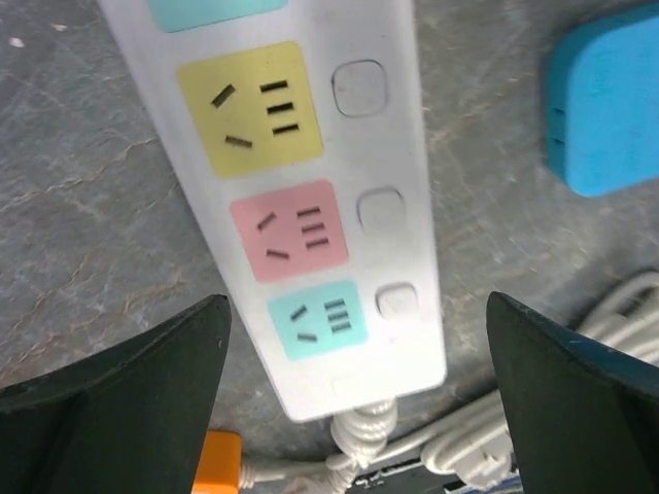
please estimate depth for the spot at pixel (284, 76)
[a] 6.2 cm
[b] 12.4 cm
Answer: b
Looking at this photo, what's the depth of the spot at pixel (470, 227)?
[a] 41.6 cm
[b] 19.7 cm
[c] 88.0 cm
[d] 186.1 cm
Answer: b
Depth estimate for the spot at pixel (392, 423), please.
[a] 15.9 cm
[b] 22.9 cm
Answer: b
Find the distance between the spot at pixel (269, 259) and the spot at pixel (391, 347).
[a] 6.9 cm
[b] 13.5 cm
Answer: a
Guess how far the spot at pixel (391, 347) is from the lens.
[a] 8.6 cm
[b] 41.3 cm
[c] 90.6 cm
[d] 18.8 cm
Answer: d
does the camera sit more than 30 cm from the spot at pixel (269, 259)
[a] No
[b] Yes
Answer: a
